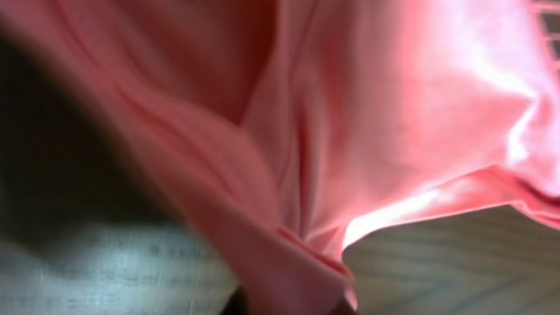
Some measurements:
Input: What's the z-distance of the surface at (374, 272) from the camera? Answer in a sentence.
Output: Relative to the camera, the surface at (374, 272) sits at a depth of 14.3 cm.
Input: Identify whichever of the surface at (91, 197) and the surface at (415, 160) lies farther from the camera. Answer in a sentence.
Output: Of the surface at (91, 197) and the surface at (415, 160), the more remote from the camera is the surface at (415, 160).
Input: Figure out whether the surface at (394, 144) or the surface at (403, 255) is nearer the camera. Answer in a sentence.
Output: The surface at (403, 255) and the surface at (394, 144) differ in depth, and the closer of them is the surface at (394, 144).
